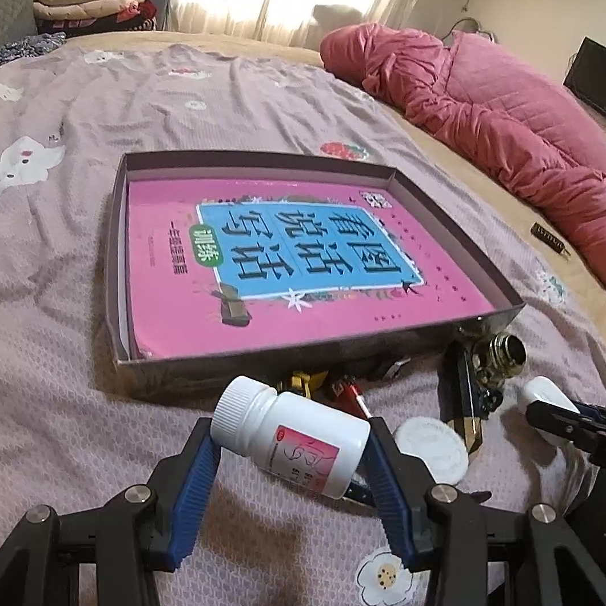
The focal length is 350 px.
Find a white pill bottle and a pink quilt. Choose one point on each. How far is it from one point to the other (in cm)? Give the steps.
White pill bottle: at (290, 439), depth: about 9.9 cm
Pink quilt: at (496, 124), depth: about 62.3 cm
Gap in the image plane: about 72.5 cm
Depth gap = 62.3 - 9.9 = 52.4 cm
Distance = sqrt(gap in the image plane^2 + depth gap^2) = sqrt(72.5^2 + 52.4^2) = 89.5 cm
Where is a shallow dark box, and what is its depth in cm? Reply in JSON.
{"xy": [274, 373], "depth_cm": 17.6}
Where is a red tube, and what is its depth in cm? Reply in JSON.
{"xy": [350, 390], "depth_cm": 19.2}
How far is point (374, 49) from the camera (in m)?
0.758
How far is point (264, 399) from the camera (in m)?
0.107
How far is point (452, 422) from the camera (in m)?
0.204
